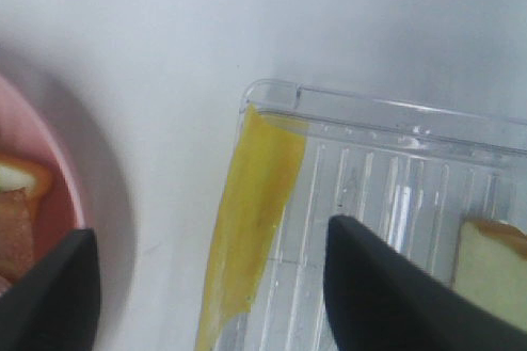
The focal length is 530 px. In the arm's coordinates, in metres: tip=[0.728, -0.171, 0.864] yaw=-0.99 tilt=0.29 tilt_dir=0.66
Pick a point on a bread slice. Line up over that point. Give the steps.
Bread slice: pixel (498, 265)
Where the gripper would land: (200, 167)
Gap right in the image: about 0.116 m
Gap up in the image: about -0.029 m
Image right, in the arm's axes = (cos(yaw), sin(yaw)) = (cos(-0.99), sin(-0.99)) = (0.549, -0.836)
Image up, in the arm's axes = (-sin(yaw), cos(yaw)) = (0.836, 0.549)
Move = gap right * image right + gap up * image up = 0.116 * (0.549, -0.836) + (-0.029) * (0.836, 0.549) = (0.039, -0.113) m
Goal = tip + move = (0.728, -0.171) + (0.039, -0.113) = (0.767, -0.284) m
Distance to move = sqrt(0.039^2 + (-0.113)^2) = 0.120 m
Lined up already (within 0.02 m)? 0.120 >= 0.02, so no
